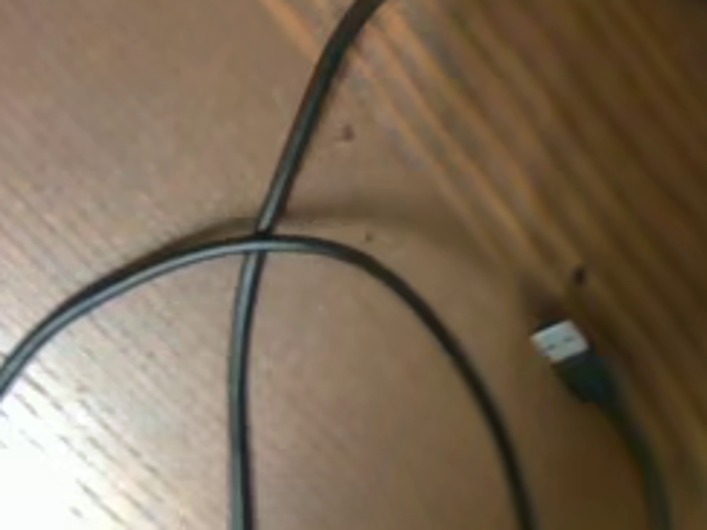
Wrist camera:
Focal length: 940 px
Give the depth of point (x=247, y=250) relative to the camera.
around 26.7 centimeters
How far does point (x=357, y=337) lie from the point of view of this shot?
around 27.5 centimeters
What depth would a depth sensor at the camera report for point (x=688, y=490)?
around 29.4 centimeters
What's the z-distance of point (x=146, y=357) from the camera?
around 26.9 centimeters
Estimate depth: point (x=114, y=105).
around 26.0 centimeters
Length of the straight line joining point (x=146, y=357) and point (x=114, y=105)?
around 6.6 centimeters
What's the range from the camera to point (x=331, y=412)?
around 27.6 centimeters
How far into the scene is point (x=302, y=154), counting from the camera?
around 26.6 centimeters
